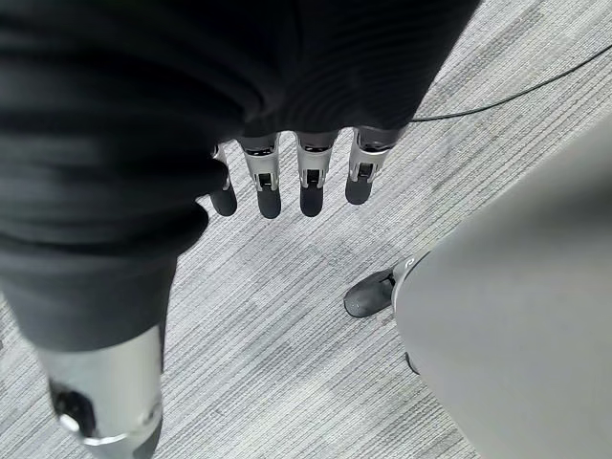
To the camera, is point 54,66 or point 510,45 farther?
point 510,45

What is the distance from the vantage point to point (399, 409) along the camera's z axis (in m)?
0.557

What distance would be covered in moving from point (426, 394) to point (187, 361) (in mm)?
466

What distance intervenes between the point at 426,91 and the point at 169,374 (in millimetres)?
694

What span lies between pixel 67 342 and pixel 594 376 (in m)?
0.120

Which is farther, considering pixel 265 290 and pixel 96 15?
pixel 265 290

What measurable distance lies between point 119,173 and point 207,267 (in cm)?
58.3

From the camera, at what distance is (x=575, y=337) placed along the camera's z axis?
0.079 meters

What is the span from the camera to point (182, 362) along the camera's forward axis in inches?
24.68

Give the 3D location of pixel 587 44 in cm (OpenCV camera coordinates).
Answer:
(54.0, -36.5, 53.5)

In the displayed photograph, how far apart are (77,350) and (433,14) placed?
0.096 metres

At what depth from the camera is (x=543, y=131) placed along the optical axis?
0.535 meters

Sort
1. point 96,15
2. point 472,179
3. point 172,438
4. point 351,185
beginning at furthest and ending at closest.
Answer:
point 172,438
point 472,179
point 351,185
point 96,15

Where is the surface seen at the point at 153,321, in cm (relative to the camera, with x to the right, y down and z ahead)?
(-2.9, 1.6, 6.3)

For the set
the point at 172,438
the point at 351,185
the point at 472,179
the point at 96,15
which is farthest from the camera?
the point at 172,438

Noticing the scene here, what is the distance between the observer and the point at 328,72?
2.77 inches

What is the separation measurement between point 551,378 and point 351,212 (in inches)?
19.26

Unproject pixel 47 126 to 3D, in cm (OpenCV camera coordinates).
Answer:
(-3.3, -1.6, 4.1)

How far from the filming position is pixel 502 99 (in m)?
0.545

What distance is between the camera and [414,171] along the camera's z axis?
565 millimetres

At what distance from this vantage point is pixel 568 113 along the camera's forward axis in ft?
1.735

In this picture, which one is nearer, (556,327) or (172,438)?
(556,327)

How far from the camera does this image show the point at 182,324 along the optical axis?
0.623m
